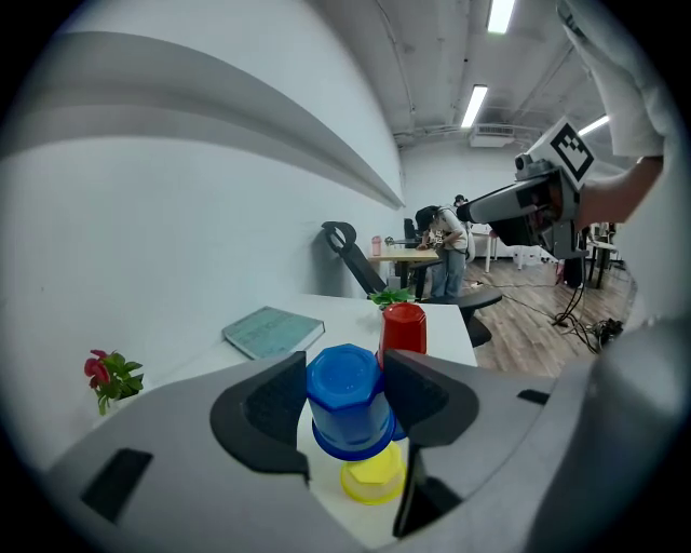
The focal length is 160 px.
Input: If I'm looking through this camera, how far away is the spot at <212, 264>? No need to be exact. Don't use digits.
Output: Fifteen inches.
Input: Please report the distance between the lens and the upturned blue cup at <346, 389>. No need to be exact. Don't use digits.
Output: Three inches.
Input: Which object has the greater depth, the spot at <446, 206> or the spot at <228, 252>?
Output: The spot at <446, 206>.
Input: Report the depth value at the spot at <305, 342>. No need to be exact. Don't use digits.
Output: Fourteen inches.
Input: Which one is closer up, the spot at <263, 220> or the spot at <197, 223>?
Output: The spot at <197, 223>.
Input: camera to the spot at <421, 178> distance pls
No need to be exact. Don't use digits.
Output: One hundred forty-one inches.
Input: Judging from the image, how far is the spot at <197, 223> from the upturned blue cup at <346, 389>? No need to be exact. Don't use digits.
Output: Nineteen inches.
Input: Give the 3D distance separating the spot at <421, 178> and the spot at <228, 252>. No need to be exact. Don't use digits.
Output: One hundred eighty inches.
